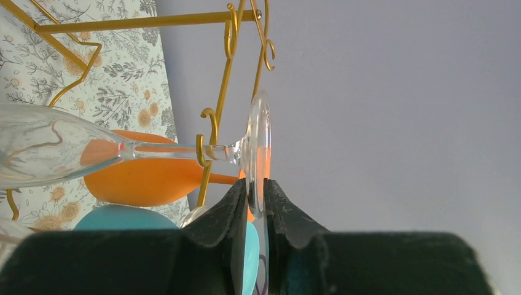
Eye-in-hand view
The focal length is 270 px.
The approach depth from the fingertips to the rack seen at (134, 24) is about 8.1in.
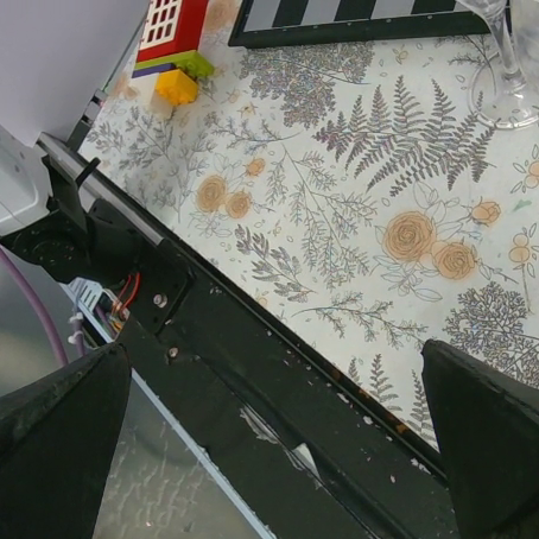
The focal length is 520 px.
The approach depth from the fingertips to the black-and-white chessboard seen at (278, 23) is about 16.7in.
